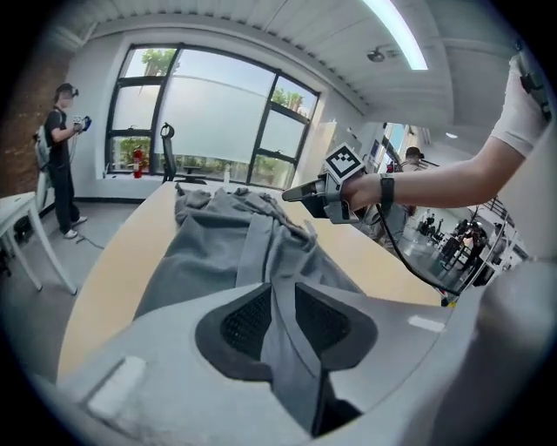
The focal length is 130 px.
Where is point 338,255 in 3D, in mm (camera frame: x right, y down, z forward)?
(191, 120, 405)

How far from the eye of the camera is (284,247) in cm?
33.4

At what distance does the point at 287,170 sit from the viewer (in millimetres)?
2597

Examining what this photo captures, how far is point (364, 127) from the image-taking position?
94.25 inches

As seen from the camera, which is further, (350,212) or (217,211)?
(217,211)

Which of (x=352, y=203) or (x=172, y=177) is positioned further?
(x=172, y=177)

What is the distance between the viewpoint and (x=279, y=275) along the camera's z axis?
0.259 metres

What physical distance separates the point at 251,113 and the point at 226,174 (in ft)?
3.618

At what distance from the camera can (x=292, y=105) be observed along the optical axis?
1935 millimetres

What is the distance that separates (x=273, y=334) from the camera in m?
0.151

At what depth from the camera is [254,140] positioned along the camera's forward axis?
2.035 m

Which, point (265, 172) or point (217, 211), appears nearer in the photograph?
point (217, 211)

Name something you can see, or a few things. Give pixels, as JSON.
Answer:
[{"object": "window", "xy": [210, 114]}]

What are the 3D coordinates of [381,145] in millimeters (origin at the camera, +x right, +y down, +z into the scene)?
(3277, -2382, 3282)

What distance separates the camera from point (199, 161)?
1.861 meters

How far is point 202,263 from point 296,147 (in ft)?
8.790

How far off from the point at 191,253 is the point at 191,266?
0.040 m

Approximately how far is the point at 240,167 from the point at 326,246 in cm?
221.8
